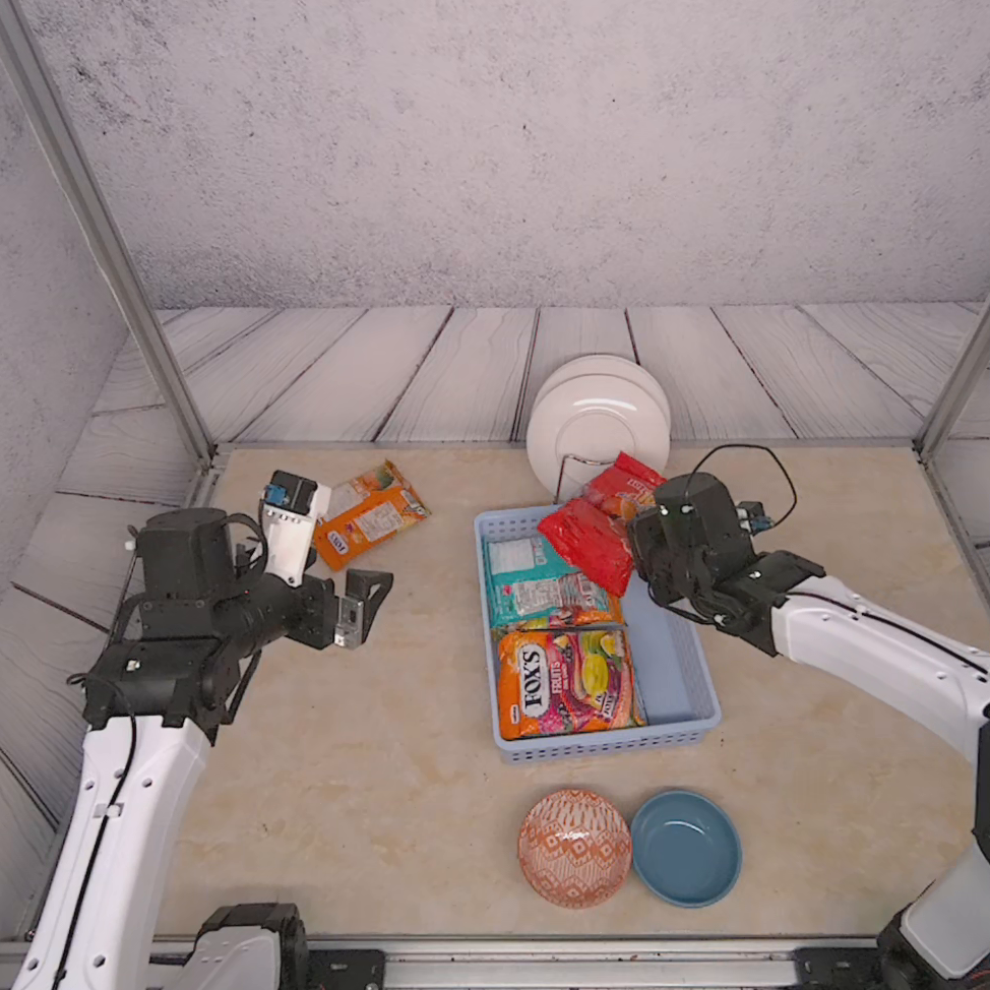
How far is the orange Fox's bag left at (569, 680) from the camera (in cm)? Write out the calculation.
Real size ≈ 12.4 cm
Edges: (565, 628), (573, 731)
Size in pixels = √((573 − 565)² + (731 − 628)²) = 103 px
Focal length ≈ 770 px
Depth = focal length × real size / size in pixels = 770 × 12.4 / 103 = 92.7 cm
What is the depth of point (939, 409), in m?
1.201
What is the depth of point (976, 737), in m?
0.459
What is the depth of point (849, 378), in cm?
117.7
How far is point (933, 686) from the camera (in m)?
0.507
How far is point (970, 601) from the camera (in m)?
1.044
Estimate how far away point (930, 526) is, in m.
1.134
